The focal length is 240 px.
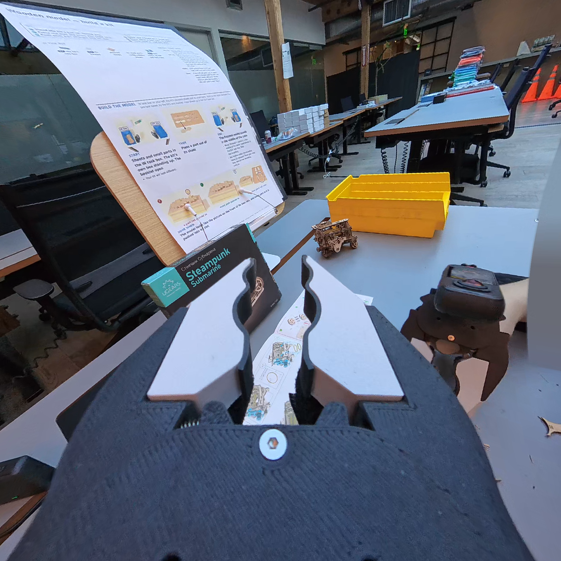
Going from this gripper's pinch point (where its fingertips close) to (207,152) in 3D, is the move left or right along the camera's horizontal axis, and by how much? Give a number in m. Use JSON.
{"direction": "left", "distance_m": 0.135}

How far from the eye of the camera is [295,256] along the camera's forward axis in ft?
2.071

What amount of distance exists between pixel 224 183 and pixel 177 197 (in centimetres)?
10.7

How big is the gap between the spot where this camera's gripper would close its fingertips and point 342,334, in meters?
0.082

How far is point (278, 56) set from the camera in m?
3.823

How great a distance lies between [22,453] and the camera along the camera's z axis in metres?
0.333

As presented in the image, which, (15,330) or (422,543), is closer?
(422,543)

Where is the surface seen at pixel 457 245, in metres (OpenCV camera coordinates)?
(0.412, -0.081, 0.549)

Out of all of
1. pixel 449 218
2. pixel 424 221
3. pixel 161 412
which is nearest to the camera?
pixel 161 412

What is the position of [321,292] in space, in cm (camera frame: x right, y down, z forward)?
(1.8, 0.5, 10.2)

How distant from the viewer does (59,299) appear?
3.612 feet

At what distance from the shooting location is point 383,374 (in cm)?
6.8

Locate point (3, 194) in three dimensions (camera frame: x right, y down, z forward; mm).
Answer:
(-841, -261, 715)

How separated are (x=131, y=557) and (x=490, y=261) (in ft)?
2.129

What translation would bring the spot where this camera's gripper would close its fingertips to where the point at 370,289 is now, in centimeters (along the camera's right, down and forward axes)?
(18.6, 3.2, 32.9)

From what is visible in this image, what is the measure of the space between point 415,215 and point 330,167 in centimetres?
414.1

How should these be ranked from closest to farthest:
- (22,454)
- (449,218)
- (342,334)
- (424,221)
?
(342,334)
(22,454)
(424,221)
(449,218)

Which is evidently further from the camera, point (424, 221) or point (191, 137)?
point (424, 221)

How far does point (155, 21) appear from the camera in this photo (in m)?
3.409

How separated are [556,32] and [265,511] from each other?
8618 mm

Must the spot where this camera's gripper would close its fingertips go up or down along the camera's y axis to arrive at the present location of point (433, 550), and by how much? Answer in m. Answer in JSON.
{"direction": "down", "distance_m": 0.057}

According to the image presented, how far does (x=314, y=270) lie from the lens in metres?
0.118

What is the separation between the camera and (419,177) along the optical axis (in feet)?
2.270

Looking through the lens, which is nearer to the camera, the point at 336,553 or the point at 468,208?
the point at 336,553

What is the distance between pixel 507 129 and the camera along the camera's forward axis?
2315 mm

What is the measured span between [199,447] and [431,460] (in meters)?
0.050

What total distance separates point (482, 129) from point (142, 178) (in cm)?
185.0
